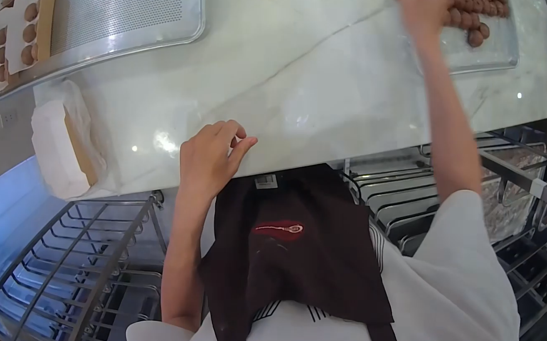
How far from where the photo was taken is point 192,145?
342 mm

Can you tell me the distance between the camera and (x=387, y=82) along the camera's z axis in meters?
0.45

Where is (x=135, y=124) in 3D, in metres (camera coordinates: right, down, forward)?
(-0.269, -0.083, 0.441)

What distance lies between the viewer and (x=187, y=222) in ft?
1.09

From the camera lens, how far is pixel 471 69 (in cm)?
41.5

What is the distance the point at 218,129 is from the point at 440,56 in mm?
325

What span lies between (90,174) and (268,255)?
1.196ft

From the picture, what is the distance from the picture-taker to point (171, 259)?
34.8cm

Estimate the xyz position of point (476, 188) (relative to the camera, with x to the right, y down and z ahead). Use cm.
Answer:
(28.3, 3.1, 27.7)

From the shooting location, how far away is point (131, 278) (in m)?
1.63

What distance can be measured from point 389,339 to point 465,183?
244mm

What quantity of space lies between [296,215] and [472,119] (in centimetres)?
51.0

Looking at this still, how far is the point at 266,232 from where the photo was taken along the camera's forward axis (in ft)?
1.19

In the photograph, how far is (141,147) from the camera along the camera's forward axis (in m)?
0.45

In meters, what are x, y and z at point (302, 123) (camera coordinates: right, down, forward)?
(0.052, -0.086, 0.460)

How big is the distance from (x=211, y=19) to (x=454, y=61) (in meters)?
0.50

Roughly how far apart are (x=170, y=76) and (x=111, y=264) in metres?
0.84

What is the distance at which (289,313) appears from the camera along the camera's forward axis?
222 millimetres
